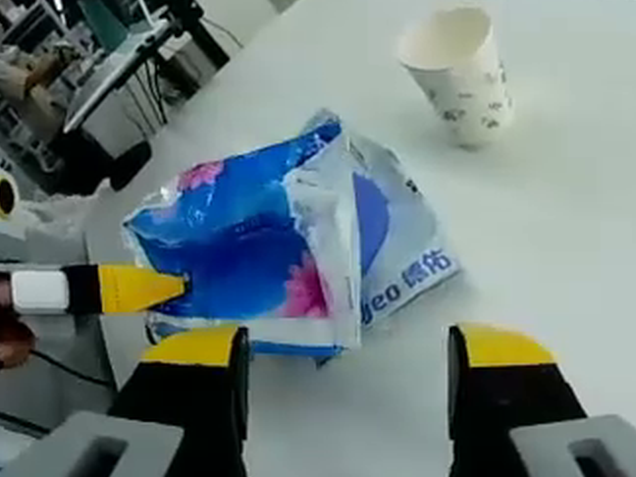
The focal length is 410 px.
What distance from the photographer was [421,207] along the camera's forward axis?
10.17 inches

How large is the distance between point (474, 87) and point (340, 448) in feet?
0.744

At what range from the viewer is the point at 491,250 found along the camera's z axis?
22.9 cm

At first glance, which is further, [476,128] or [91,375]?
[91,375]

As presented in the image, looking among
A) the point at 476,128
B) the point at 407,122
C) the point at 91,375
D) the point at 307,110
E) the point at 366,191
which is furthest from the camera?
the point at 307,110

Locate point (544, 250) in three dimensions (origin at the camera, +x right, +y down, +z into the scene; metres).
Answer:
(0.125, 0.012, 0.207)

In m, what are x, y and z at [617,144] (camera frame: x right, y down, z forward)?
(0.188, -0.048, 0.206)

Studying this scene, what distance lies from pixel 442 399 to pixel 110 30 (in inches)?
60.94

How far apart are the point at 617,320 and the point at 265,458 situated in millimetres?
209

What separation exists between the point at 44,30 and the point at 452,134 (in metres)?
5.590

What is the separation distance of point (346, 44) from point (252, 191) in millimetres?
383

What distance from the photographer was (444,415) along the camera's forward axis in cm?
19.3

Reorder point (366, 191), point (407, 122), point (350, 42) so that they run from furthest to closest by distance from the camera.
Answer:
1. point (350, 42)
2. point (407, 122)
3. point (366, 191)

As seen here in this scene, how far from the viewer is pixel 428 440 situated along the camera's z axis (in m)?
0.189

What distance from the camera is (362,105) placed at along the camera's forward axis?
391 millimetres

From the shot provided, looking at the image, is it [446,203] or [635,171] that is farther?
[446,203]

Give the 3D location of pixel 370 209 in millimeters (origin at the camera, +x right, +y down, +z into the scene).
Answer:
(37, -21, 290)

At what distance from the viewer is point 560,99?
0.251 m

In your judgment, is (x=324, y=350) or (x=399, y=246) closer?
(x=324, y=350)

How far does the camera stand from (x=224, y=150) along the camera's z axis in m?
0.507

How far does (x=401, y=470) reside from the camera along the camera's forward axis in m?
0.187

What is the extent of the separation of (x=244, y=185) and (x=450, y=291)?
0.130 metres

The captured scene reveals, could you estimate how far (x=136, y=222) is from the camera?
0.731 ft
